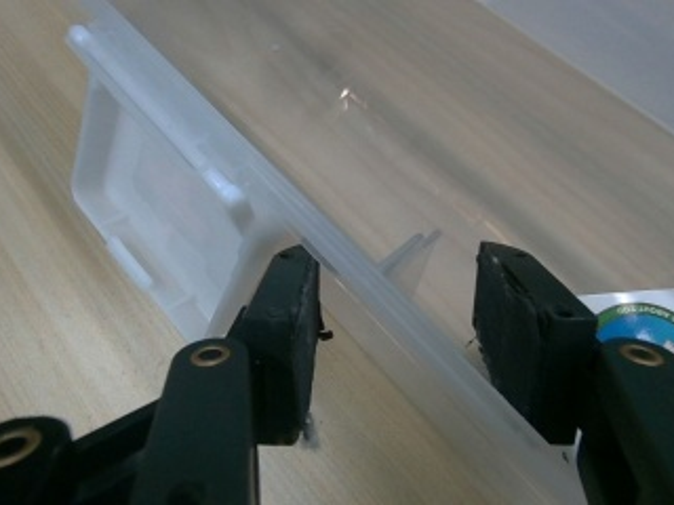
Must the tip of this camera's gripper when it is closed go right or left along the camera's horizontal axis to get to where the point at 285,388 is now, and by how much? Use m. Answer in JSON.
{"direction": "left", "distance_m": 0.023}

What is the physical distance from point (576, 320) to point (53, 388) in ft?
0.608

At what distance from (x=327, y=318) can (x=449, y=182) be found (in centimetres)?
8.1

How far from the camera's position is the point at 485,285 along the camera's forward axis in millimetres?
98

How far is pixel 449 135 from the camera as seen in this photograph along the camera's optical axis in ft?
0.688

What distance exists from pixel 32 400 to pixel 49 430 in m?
0.147

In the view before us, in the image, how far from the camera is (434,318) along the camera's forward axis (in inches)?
7.09

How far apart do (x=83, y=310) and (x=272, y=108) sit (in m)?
0.120

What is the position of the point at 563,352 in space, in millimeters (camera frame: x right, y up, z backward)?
(36, -16, -71)

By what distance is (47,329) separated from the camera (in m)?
0.186

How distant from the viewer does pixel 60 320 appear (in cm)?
18.7

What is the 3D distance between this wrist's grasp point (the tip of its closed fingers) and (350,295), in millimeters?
74

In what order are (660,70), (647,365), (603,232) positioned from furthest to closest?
(660,70) > (603,232) > (647,365)

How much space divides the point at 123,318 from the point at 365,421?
10.4 cm

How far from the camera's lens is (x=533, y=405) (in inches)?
2.93

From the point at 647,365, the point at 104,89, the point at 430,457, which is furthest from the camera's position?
the point at 430,457

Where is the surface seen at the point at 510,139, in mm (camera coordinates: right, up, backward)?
(80, 52, -208)

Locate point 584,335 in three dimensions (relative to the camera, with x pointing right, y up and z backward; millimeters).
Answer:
(39, -13, -70)

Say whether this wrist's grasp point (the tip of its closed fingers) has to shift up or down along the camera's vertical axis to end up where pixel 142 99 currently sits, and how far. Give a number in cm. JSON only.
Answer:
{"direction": "up", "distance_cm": 4.1}

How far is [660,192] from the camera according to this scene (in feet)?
0.640

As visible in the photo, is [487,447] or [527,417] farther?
[487,447]

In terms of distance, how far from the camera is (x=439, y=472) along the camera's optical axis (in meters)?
0.161

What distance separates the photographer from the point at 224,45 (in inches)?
9.22

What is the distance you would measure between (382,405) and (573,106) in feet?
0.541

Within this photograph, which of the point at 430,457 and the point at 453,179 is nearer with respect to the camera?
the point at 430,457

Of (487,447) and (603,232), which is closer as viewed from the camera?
(487,447)

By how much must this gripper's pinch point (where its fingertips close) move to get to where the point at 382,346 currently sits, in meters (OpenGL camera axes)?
(0.003, -0.030, -0.065)
